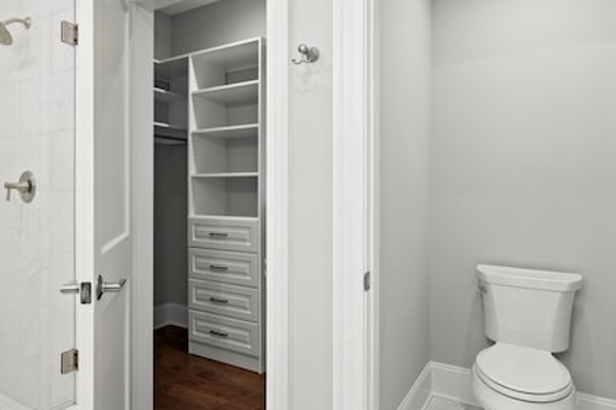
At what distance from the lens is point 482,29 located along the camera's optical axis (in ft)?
7.50

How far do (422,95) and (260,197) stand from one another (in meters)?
1.16

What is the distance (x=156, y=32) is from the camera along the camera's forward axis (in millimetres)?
3392

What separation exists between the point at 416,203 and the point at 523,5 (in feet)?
3.88

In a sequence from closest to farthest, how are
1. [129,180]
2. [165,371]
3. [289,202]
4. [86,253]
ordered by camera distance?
[86,253], [289,202], [129,180], [165,371]

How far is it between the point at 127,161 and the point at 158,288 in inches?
86.0

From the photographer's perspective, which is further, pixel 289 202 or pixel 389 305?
pixel 389 305

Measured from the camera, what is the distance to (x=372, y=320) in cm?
132

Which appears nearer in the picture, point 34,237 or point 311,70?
point 311,70

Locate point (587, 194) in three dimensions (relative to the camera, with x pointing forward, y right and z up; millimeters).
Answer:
(2111, 1366, 53)

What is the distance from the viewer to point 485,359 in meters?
1.85

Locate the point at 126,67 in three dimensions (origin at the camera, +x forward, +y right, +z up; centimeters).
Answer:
(166, -75, 57)

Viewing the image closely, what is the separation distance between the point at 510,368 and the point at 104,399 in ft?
5.11

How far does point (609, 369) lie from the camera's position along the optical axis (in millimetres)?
2115

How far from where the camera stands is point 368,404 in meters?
1.30

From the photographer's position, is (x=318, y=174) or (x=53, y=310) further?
(x=53, y=310)

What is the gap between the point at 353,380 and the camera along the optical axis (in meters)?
1.29

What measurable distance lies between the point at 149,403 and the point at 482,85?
2.34 meters

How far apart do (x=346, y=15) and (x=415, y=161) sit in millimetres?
1035

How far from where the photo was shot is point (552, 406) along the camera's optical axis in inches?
62.2

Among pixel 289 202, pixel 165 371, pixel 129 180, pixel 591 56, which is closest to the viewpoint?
pixel 289 202

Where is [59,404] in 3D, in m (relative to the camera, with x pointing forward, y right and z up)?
(1.93, -1.19, -0.95)

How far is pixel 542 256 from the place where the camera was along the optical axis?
7.26 feet
